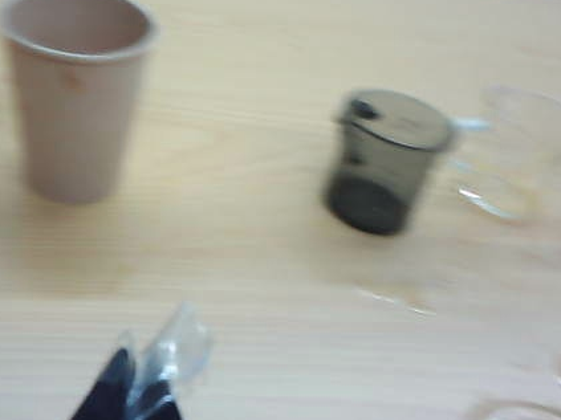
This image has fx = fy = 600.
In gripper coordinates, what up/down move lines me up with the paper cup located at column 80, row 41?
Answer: down by 3.2cm
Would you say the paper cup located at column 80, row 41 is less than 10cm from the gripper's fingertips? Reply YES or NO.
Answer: NO
